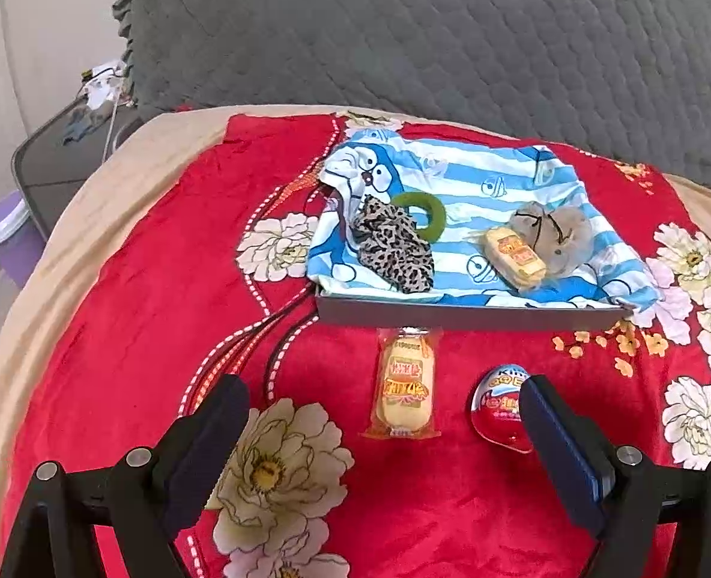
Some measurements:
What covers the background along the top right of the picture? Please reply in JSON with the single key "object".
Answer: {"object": "grey quilted cover"}
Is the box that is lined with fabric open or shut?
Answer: The box is open at the top.
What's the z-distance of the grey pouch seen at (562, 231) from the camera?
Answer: 350 mm
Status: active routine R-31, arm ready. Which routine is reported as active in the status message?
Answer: Routine R-31
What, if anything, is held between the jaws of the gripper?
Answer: The gripper is not holding anything between its jaws.
